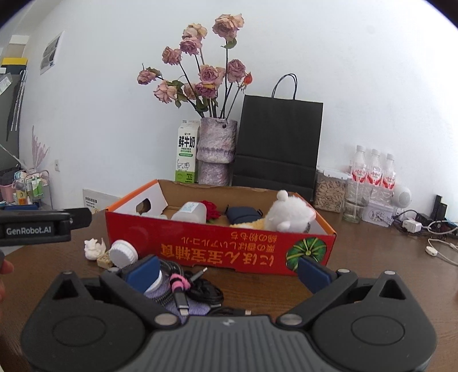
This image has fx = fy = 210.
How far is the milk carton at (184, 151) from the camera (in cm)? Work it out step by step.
True size: about 7.2 cm
Edge pixels: (176, 151), (196, 152)
Size in the image = sqrt((196 - 176)^2 + (152 - 151)^2) = 20 px
Distance = focal length * true size / size in the image = 210 * 7.2 / 20 = 75.6 cm
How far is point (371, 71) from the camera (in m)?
0.521
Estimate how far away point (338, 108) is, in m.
0.607
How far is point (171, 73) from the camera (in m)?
0.753
